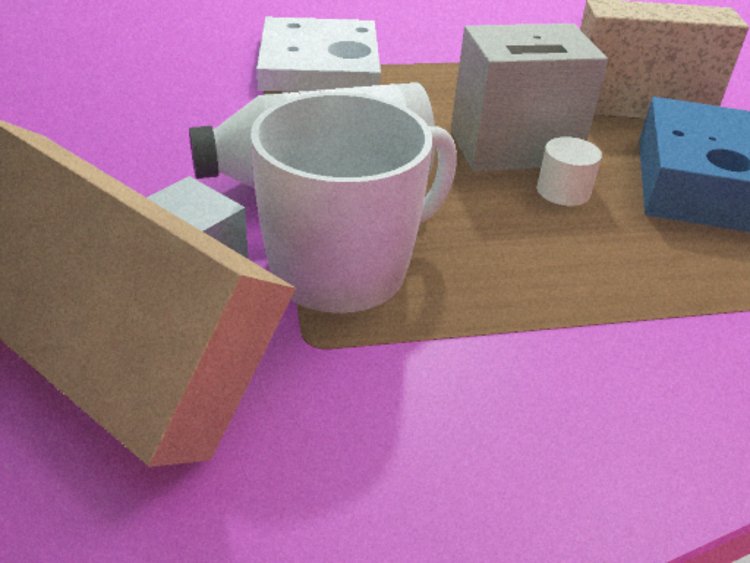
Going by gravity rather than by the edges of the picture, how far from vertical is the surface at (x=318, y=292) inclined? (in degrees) 8
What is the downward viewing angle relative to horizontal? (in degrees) 40
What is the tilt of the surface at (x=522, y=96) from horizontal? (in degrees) 90
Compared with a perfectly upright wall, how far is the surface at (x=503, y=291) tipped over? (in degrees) 90
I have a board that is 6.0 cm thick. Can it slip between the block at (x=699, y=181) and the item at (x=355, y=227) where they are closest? yes
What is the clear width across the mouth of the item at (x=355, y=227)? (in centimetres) 8.0
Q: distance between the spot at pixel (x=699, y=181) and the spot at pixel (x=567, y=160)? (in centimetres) 7.8
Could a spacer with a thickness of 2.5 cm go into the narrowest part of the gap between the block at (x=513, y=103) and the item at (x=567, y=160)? no
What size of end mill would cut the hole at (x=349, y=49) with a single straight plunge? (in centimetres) 3.5
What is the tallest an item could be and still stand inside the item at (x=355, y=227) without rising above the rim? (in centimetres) 7.7
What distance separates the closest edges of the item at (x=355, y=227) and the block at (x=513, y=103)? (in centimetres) 7.4
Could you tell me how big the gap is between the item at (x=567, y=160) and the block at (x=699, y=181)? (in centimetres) 3.4
